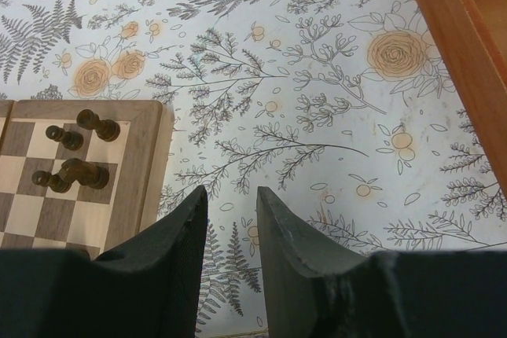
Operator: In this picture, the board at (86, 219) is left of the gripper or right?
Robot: left
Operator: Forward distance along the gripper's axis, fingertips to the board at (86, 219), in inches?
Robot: 1.6
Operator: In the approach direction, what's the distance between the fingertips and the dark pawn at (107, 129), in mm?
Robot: 93
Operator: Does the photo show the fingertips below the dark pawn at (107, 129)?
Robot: yes
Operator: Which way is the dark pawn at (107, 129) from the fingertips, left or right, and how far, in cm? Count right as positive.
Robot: -9.4
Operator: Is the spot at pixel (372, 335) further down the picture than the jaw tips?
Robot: yes
